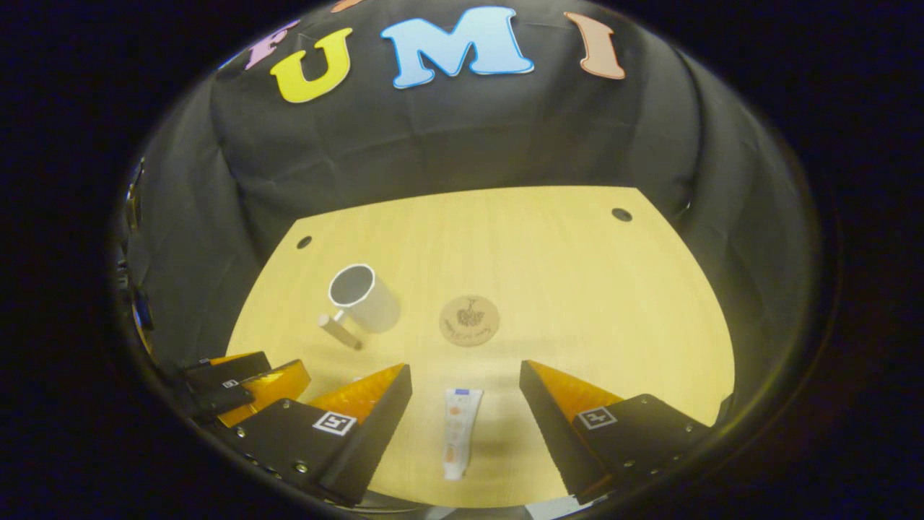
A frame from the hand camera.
Out of the white toothpaste tube and the round coaster, the one further from the camera is the round coaster.
The true width of the round coaster is 89 mm.
distance from the white toothpaste tube near [463, 398] to the round coaster near [470, 318] is roughly 136 mm
